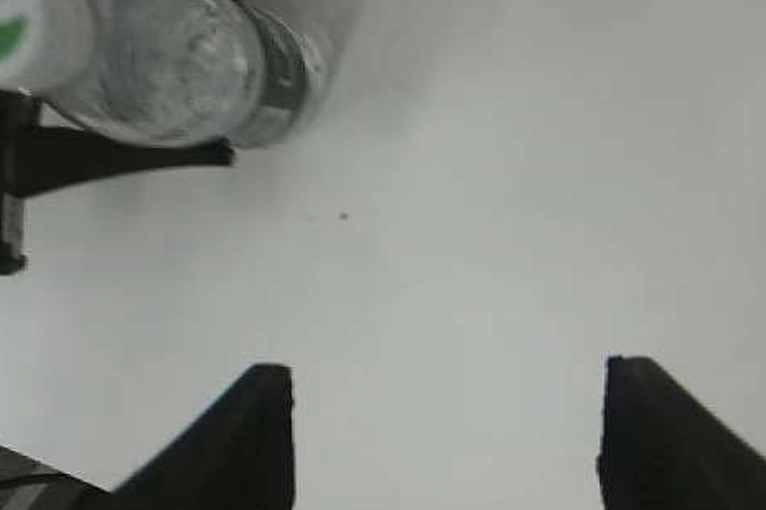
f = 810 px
Suppose the image is mirrored across its vertical midline. Is the bottle @ (121,38) then left or right of centre? Format: JSON

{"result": "right"}

After a horizontal flip of this photo, the bottle @ (121,38) would be on which side of the gripper: right or left? Format: JSON

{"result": "right"}

If someone looks at a mirrored copy of this photo, which side, right or left, should they search for the white cap @ (9,17)? Format: JSON

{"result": "right"}

